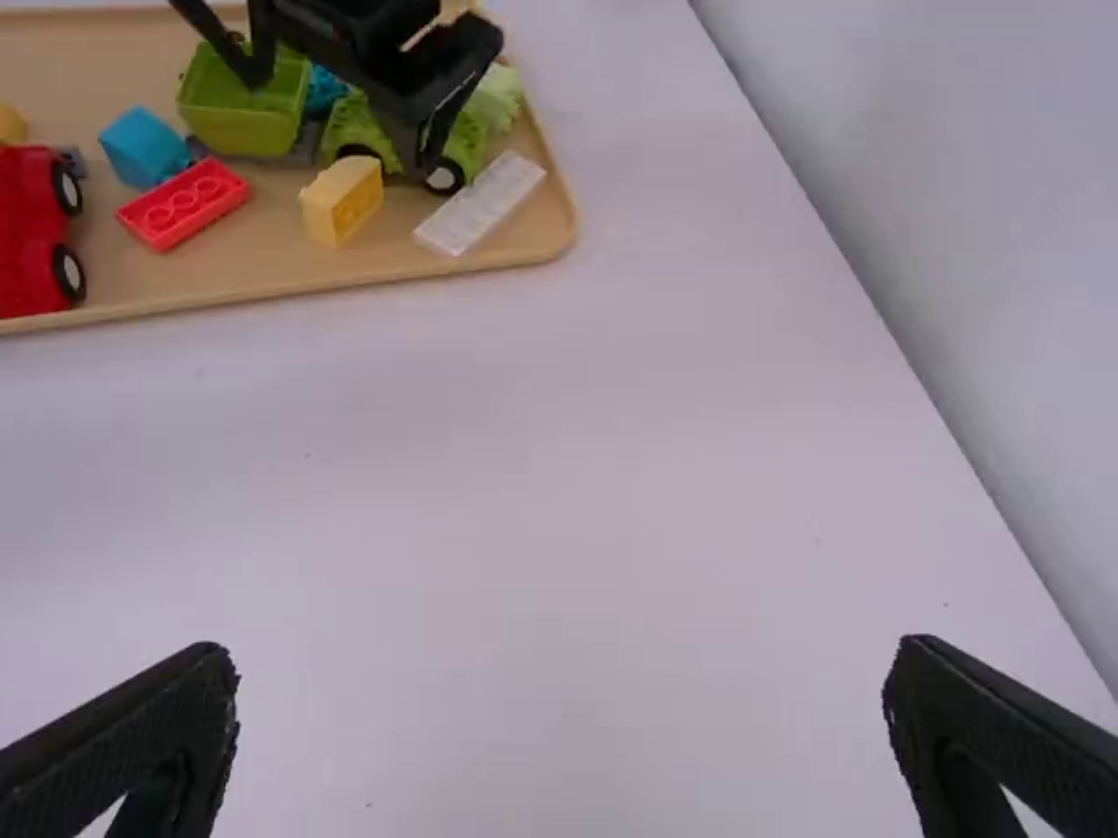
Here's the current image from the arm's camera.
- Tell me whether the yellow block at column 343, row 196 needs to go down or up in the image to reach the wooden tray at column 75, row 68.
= up
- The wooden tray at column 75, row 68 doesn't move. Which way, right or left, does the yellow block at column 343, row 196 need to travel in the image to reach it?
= left
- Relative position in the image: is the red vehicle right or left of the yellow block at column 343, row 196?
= left
